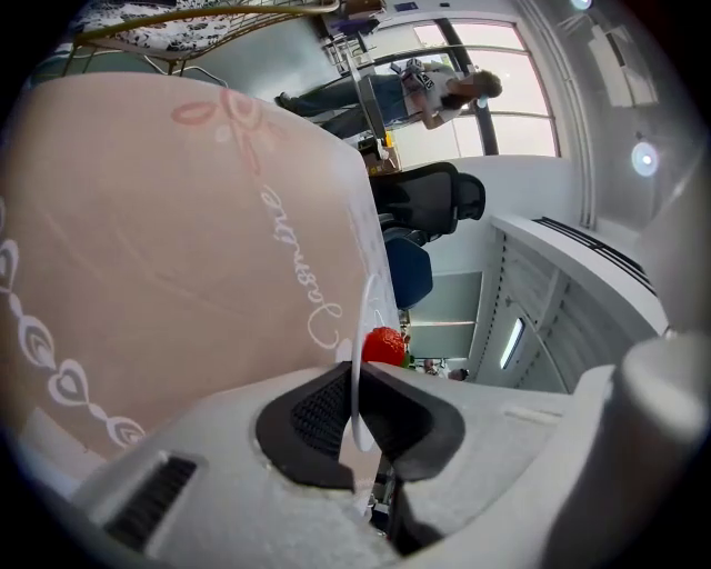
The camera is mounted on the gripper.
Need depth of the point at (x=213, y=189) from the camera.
7.5 cm
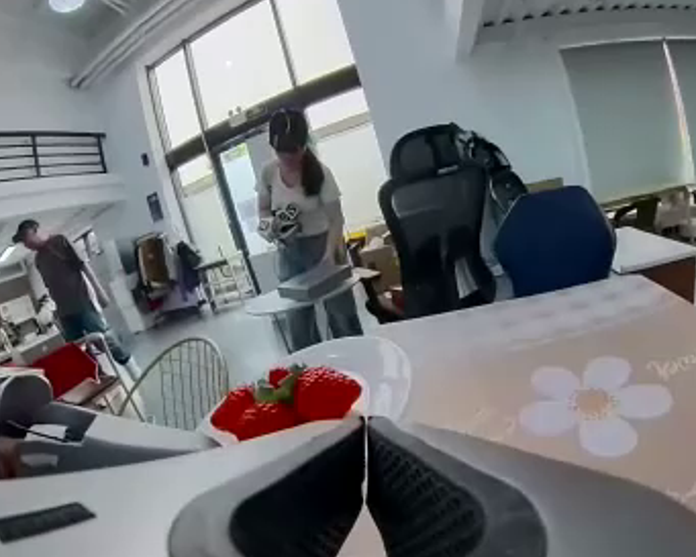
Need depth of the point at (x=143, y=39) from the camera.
367.6 cm
